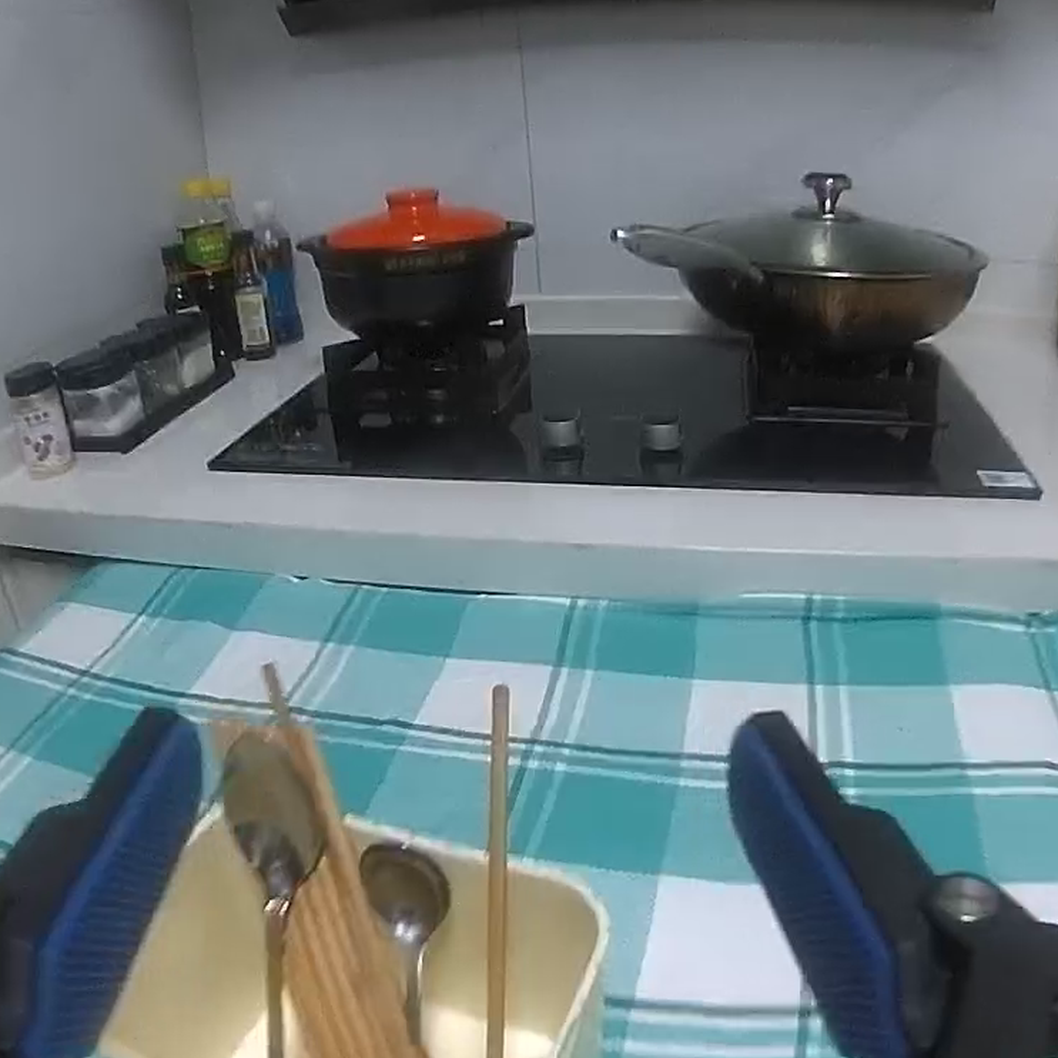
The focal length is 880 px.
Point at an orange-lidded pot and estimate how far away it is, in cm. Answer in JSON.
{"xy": [415, 273], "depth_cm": 83.9}
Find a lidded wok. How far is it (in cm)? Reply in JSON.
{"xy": [819, 280], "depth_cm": 67.0}
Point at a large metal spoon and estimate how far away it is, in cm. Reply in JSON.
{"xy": [270, 814], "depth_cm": 29.9}
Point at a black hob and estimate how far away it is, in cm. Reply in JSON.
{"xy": [619, 422], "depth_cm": 81.9}
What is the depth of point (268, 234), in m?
1.15
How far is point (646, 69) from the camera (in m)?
1.00
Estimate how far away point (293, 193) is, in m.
1.19
